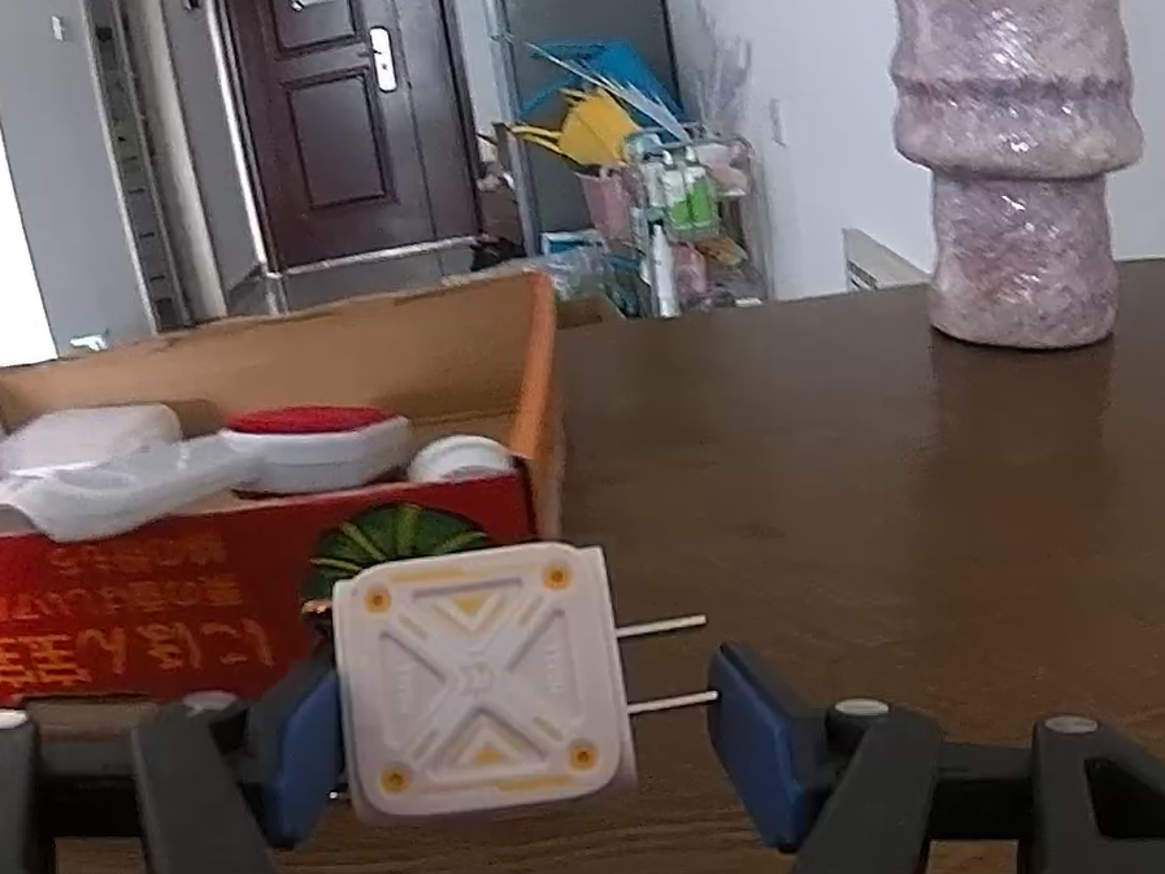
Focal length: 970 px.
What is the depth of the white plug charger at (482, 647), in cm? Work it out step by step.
Physical size ~ 3.6 cm
Edge pixels: (473, 550), (499, 810)
Size in pixels = sqrt((499 - 473)**2 + (810 - 550)**2) = 261 px
Distance from the camera = focal length * physical size / size in pixels = 970 * 3.6 / 261 = 13.4 cm
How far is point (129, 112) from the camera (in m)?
3.51
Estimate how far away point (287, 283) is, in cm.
460.9
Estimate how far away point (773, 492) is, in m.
0.37
